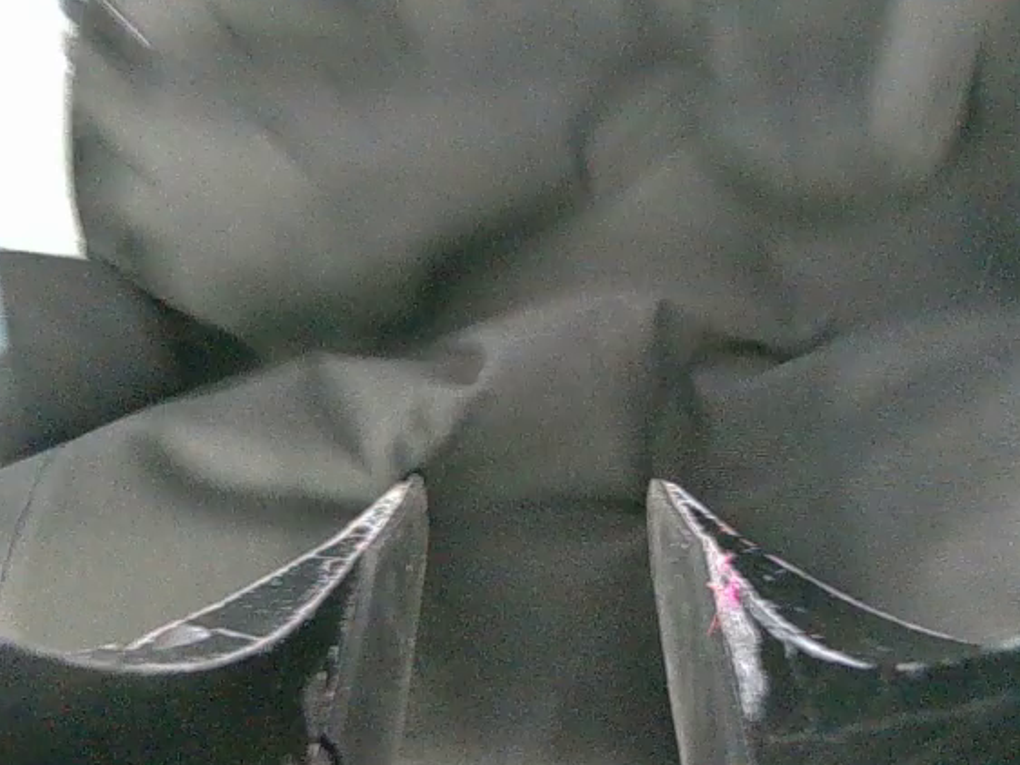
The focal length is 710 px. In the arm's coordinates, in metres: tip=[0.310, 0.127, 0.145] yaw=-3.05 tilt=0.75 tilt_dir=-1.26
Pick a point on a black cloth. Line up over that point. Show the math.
Black cloth: at (557, 234)
Spot straight below the gripper: (551, 481)
Error right in the image ≈ -0.004 m
Error up in the image ≈ 0.058 m
Image right, in the arm's axes = (cos(yaw), sin(yaw)) = (cos(-3.05), sin(-3.05)) = (-0.996, -0.091)
Image up, in the arm's axes = (-sin(yaw), cos(yaw)) = (0.091, -0.996)
Move = error right × image right + error up × image up = -0.004 × (-0.996, -0.091) + 0.058 × (0.091, -0.996) = (0.009, -0.057) m
Goal = tip + move = (0.310, 0.127) + (0.009, -0.057) = (0.319, 0.070) m
Length of the move = √(0.009² + (-0.057)²) = 0.058 m
Lined up before moving (within 0.02 m)? 0.058 ≥ 0.02, so no
